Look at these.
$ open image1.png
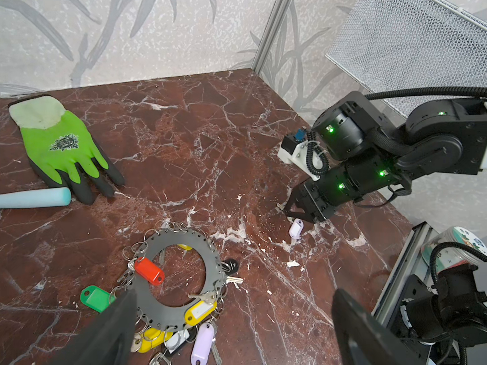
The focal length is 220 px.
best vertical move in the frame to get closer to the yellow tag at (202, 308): down
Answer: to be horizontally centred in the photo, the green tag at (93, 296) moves right.
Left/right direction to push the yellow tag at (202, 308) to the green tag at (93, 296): left.
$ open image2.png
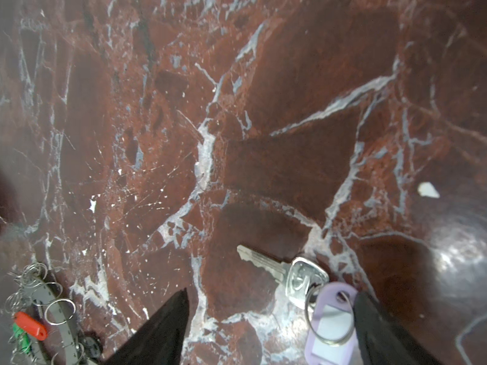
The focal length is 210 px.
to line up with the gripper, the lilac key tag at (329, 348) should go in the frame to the left.
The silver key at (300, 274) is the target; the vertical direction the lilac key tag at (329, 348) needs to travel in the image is up.
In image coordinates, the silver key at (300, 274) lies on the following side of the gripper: right.
